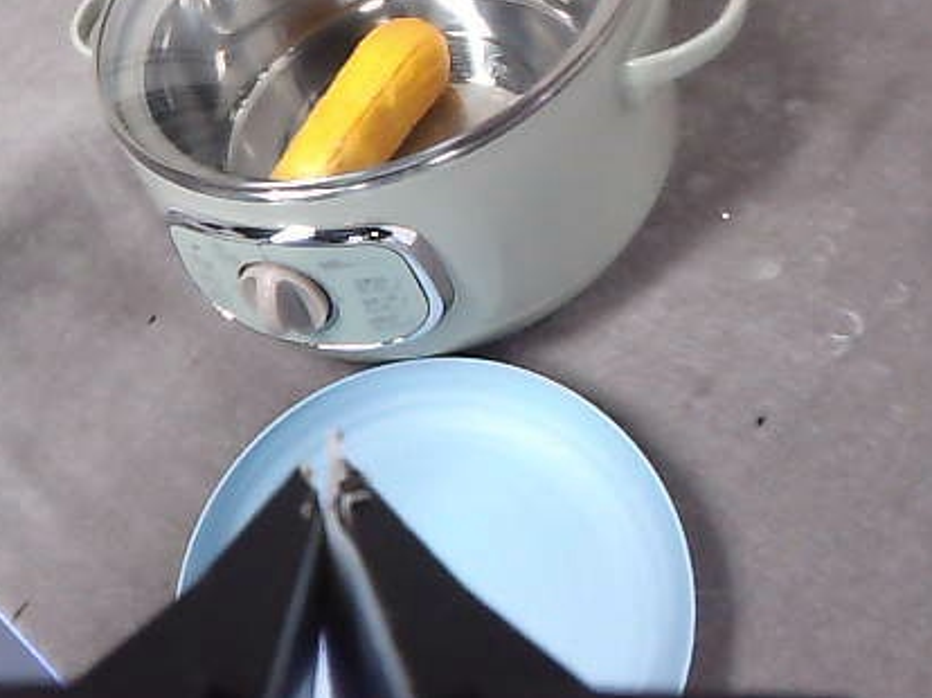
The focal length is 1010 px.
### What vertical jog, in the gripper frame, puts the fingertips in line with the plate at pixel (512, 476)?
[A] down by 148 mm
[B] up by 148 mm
A

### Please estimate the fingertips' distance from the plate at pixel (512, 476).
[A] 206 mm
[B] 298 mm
B

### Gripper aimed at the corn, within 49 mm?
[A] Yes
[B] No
A

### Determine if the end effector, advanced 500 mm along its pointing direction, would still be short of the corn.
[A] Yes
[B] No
B

